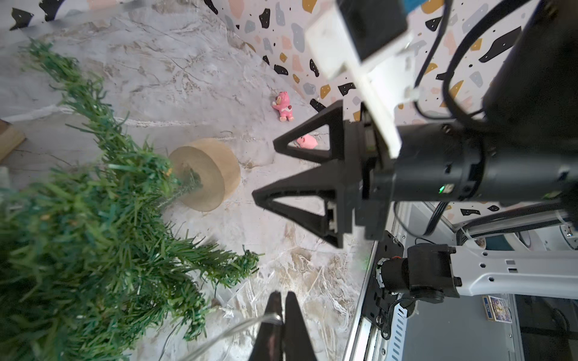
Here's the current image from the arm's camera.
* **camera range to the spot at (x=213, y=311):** 12 inches
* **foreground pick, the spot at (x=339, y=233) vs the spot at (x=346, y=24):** the spot at (x=346, y=24)
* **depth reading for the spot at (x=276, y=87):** 21 inches
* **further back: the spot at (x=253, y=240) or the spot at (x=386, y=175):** the spot at (x=253, y=240)
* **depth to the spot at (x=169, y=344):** 10 inches
